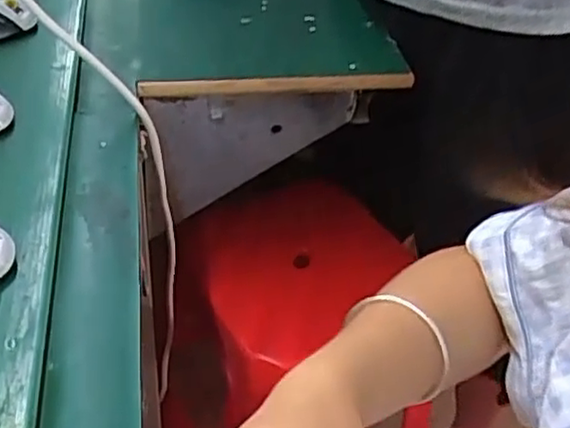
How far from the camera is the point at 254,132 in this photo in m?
0.657

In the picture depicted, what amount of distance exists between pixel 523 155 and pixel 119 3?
0.521m

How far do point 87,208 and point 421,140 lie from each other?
0.451m

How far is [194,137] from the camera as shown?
2.122 ft

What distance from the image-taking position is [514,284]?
391 mm

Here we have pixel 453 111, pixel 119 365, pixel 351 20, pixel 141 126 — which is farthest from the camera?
pixel 453 111

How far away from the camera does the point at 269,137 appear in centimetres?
66.4

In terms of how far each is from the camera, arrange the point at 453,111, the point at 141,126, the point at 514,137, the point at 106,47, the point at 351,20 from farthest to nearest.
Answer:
the point at 514,137, the point at 453,111, the point at 351,20, the point at 106,47, the point at 141,126

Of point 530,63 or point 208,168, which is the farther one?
point 530,63

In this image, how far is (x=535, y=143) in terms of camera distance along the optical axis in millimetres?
871

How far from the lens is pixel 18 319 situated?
1.293 ft

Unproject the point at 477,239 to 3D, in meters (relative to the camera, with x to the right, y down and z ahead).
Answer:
(0.113, 0.015, 0.425)

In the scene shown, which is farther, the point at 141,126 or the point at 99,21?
the point at 99,21

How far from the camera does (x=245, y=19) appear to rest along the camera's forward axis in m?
0.692

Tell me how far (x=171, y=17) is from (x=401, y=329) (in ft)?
1.473

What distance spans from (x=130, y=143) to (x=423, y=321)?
27.9 cm

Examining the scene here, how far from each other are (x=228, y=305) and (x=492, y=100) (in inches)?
14.71

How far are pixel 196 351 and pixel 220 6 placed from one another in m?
0.549

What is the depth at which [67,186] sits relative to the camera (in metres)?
0.469

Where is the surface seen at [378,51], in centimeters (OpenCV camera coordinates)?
(9.1, -16.1, 69.0)

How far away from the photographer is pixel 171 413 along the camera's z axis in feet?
3.349

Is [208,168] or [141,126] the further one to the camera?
[208,168]

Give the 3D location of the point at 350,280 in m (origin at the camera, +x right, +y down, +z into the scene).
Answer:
(0.080, 0.083, 0.878)
